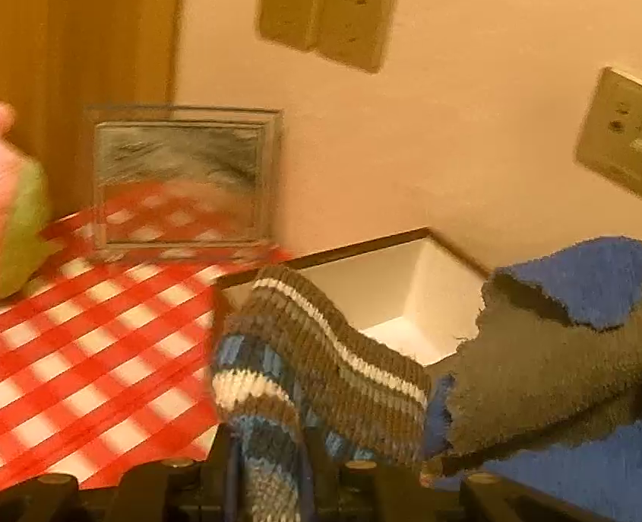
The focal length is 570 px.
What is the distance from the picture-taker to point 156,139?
579mm

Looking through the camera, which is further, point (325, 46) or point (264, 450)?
point (325, 46)

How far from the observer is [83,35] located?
1.903ft

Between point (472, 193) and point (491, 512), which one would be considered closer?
point (491, 512)

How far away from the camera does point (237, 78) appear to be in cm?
66.6

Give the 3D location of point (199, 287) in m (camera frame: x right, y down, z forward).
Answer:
(-0.132, 0.028, 0.605)

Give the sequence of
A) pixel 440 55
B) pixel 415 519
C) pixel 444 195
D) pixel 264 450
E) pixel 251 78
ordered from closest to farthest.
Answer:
pixel 415 519 < pixel 264 450 < pixel 440 55 < pixel 444 195 < pixel 251 78

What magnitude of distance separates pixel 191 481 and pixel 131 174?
0.530m

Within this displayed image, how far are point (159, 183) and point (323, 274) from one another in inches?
8.77

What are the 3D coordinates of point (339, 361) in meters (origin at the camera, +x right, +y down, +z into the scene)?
(0.006, 0.033, 0.182)

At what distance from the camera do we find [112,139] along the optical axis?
0.562 meters

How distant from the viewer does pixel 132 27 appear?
632 mm

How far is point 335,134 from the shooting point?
0.612 m

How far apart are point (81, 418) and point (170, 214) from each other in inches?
10.33

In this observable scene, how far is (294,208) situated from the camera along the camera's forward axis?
0.685 metres

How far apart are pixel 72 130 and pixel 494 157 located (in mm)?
482

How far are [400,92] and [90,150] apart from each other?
0.327 metres

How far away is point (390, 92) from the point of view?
0.554 m

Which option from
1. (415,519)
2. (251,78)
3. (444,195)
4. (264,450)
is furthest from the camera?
(251,78)

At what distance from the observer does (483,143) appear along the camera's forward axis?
1.680ft

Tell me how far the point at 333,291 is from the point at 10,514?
0.450m

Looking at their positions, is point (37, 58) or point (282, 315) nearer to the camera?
point (282, 315)

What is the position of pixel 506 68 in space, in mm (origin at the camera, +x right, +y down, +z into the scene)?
(169, -175, 472)
